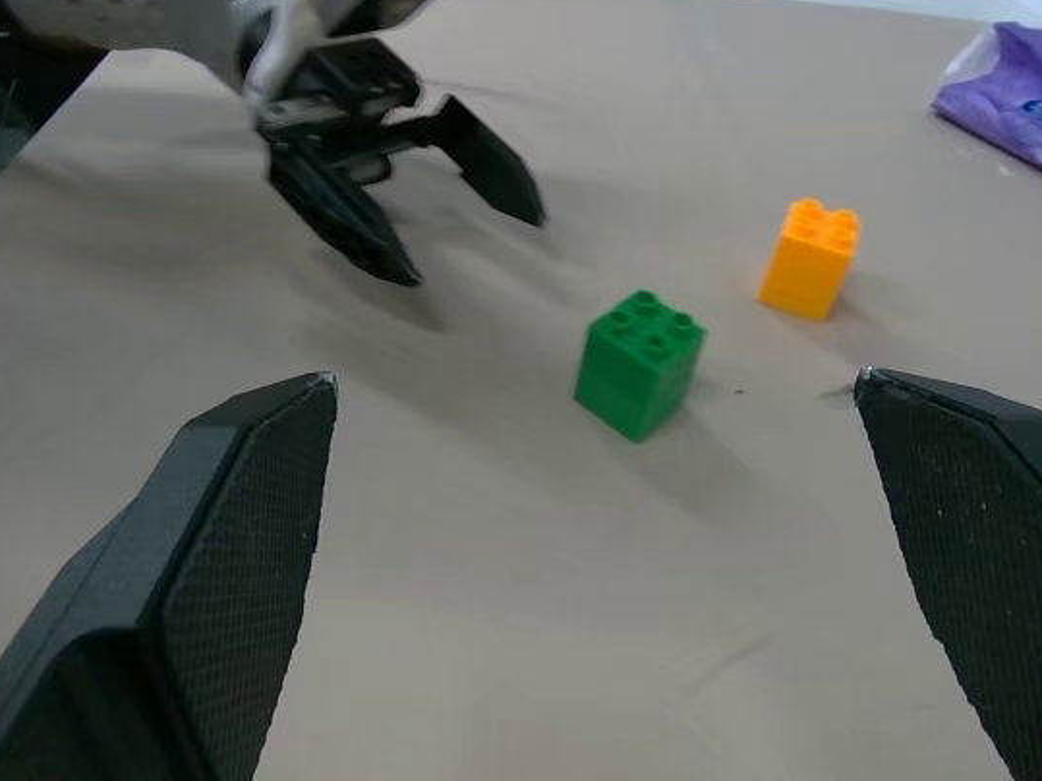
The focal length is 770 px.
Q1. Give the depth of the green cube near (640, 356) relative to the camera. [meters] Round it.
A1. It's about 0.25 m away.

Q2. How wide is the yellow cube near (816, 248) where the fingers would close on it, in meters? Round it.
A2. Best guess: 0.03 m.

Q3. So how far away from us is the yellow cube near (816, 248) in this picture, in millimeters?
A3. That's 312 mm.

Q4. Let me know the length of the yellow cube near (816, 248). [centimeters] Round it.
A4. About 4 cm, I think.

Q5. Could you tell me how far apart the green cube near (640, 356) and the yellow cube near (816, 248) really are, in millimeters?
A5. It comes to 109 mm.

